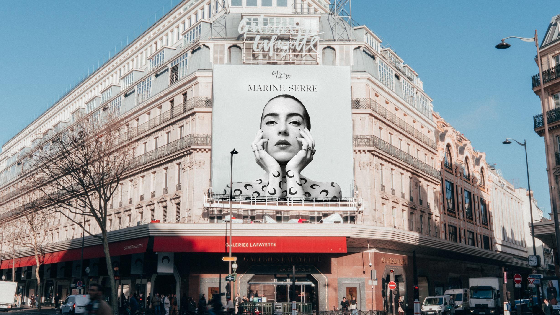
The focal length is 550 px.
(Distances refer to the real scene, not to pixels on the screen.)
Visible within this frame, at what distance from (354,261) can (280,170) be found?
29.8 feet

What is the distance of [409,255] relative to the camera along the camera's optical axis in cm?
4856

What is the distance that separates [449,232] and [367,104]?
20480mm

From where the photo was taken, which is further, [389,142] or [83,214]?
[389,142]

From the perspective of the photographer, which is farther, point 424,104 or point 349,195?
point 424,104

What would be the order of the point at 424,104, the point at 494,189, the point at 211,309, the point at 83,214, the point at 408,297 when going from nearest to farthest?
the point at 211,309, the point at 83,214, the point at 408,297, the point at 424,104, the point at 494,189

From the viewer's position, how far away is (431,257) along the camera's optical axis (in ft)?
173

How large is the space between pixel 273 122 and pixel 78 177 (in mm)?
15525

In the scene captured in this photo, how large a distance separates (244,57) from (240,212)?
13705 mm

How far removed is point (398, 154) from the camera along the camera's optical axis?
5056 centimetres

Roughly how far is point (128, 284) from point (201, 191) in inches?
452

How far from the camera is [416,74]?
6328 cm

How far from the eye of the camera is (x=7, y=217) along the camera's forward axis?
71.8 m

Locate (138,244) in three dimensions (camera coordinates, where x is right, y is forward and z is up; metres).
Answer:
(-10.36, 40.34, -6.36)

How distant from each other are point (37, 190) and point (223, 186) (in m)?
37.0

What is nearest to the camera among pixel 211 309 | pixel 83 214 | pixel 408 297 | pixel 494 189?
pixel 211 309

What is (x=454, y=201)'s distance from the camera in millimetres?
62031

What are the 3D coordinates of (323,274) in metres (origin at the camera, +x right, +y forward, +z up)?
(3.30, 41.72, -8.83)

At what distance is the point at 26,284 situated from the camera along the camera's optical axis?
73062mm

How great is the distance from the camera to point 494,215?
75812 millimetres

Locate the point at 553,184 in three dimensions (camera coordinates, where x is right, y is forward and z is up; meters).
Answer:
(13.44, 27.14, -1.31)

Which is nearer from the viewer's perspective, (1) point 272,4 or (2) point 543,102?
(2) point 543,102

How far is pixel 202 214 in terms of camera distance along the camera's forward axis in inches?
1714
